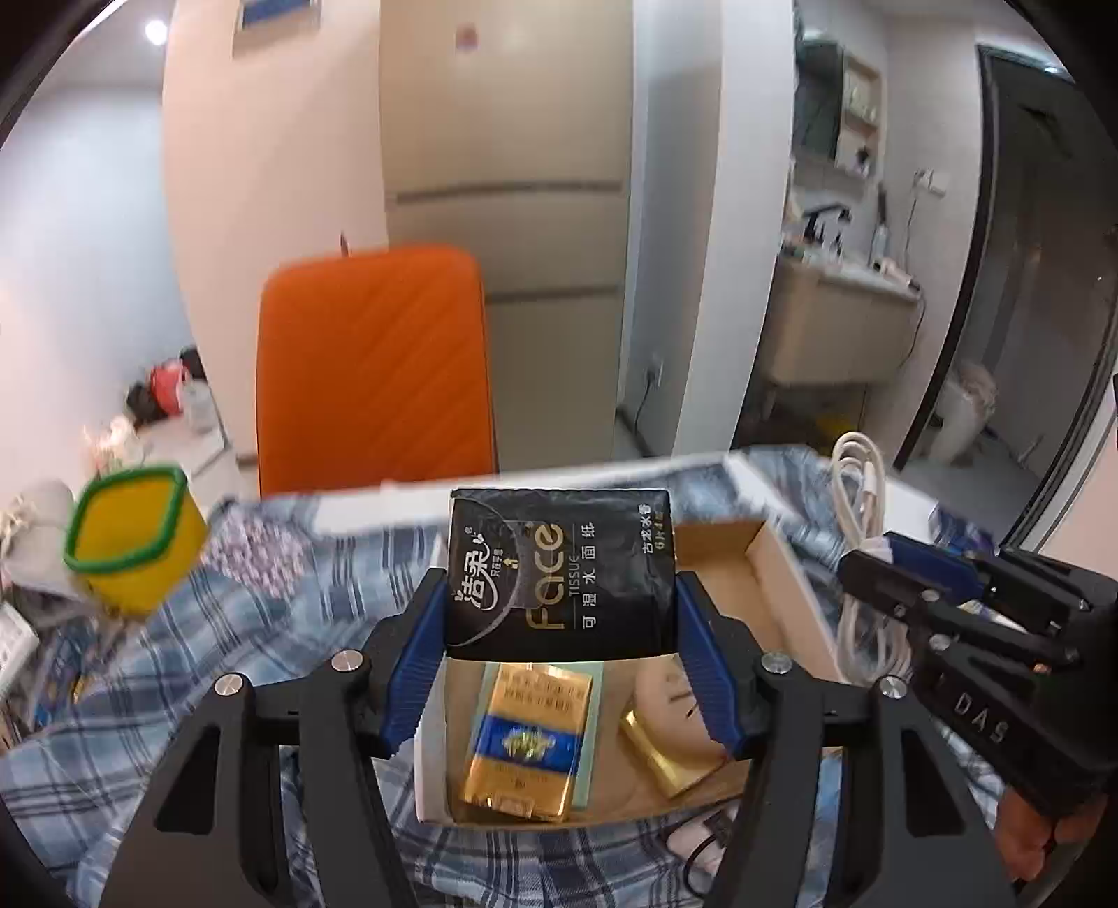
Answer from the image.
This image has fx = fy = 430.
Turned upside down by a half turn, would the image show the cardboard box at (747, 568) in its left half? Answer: yes
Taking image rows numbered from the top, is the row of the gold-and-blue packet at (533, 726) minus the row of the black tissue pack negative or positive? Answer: positive
